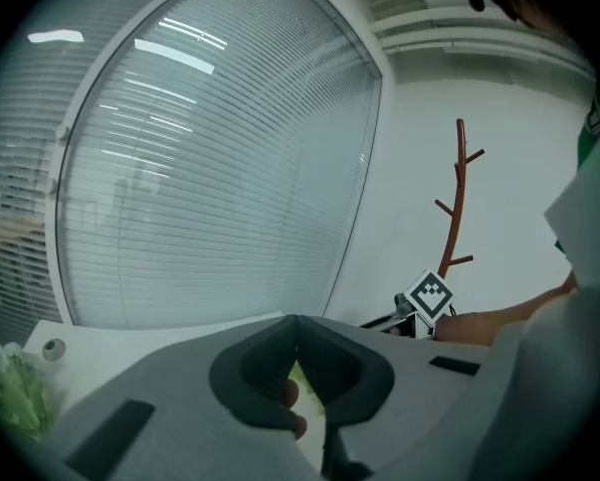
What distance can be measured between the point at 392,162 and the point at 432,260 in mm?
562

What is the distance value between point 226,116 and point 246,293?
0.53m

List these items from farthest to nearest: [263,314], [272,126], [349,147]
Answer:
[349,147], [263,314], [272,126]

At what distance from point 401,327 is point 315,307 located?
644mm

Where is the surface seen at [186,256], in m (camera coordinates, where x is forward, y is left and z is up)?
(0.330, 0.289, -0.039)

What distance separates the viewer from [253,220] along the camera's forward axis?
17.16 inches

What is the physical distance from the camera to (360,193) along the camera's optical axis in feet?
2.66

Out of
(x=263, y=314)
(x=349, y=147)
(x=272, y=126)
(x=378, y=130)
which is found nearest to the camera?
(x=272, y=126)

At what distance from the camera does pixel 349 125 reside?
609mm

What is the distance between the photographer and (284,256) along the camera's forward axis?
1.824 ft

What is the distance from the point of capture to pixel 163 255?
0.29m

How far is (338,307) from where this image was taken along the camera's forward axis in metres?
0.84

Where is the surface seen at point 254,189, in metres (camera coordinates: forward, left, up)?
(0.411, 0.129, 0.146)

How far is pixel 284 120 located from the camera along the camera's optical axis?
1.324ft

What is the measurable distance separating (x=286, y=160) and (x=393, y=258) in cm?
67.7

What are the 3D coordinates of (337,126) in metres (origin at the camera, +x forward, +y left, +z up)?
(0.559, -0.163, 0.494)

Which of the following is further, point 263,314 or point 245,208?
point 263,314

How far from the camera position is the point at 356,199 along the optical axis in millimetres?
798

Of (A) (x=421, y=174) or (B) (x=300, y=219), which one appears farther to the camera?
(A) (x=421, y=174)

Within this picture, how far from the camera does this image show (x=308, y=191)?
54.9 centimetres

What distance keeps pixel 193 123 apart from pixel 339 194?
606 millimetres

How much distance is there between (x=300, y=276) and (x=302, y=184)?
14.75 inches

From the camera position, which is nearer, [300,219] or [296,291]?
[300,219]
